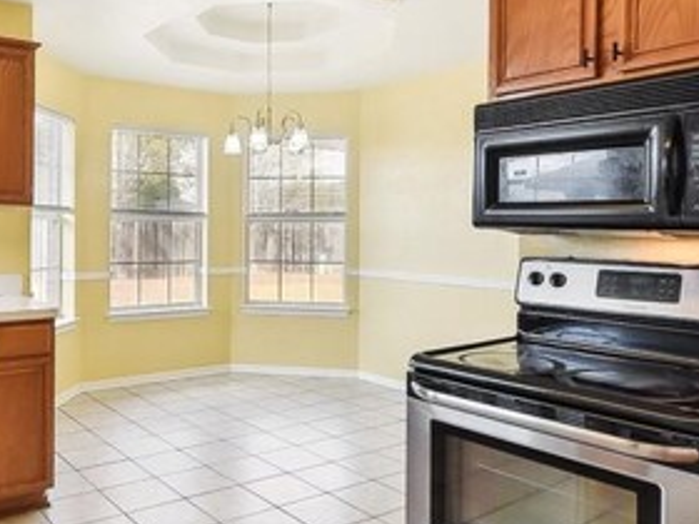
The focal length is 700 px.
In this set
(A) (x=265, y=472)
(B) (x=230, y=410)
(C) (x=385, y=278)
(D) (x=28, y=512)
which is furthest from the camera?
(C) (x=385, y=278)

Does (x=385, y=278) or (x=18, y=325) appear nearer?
(x=18, y=325)

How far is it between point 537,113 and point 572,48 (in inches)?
8.8

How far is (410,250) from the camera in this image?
5683mm

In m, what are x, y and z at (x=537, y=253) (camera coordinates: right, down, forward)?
(0.65, -0.04, 2.70)

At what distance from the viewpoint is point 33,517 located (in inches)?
116

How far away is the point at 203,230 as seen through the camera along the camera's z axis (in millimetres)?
5851

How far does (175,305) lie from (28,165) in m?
2.66

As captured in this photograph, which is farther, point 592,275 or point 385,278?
point 385,278

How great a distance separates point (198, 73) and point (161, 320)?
6.61 feet

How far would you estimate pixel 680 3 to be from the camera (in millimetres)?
2145

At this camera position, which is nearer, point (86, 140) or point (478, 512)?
point (478, 512)

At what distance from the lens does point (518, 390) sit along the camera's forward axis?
6.43 ft

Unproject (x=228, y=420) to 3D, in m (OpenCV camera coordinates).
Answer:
(-0.83, 1.05, 4.65)

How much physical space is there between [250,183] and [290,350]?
4.88 ft

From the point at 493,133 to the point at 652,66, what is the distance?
50 cm

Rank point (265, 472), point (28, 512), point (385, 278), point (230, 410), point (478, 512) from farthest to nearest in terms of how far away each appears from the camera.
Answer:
1. point (385, 278)
2. point (230, 410)
3. point (265, 472)
4. point (28, 512)
5. point (478, 512)

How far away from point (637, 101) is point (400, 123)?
364 cm

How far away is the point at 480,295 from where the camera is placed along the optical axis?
5264 millimetres

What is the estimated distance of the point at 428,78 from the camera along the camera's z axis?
18.0 feet

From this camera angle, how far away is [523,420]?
1.94m

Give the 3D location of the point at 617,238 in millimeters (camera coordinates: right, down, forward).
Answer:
(846, -86, 2493)

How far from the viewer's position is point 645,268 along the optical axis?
238cm
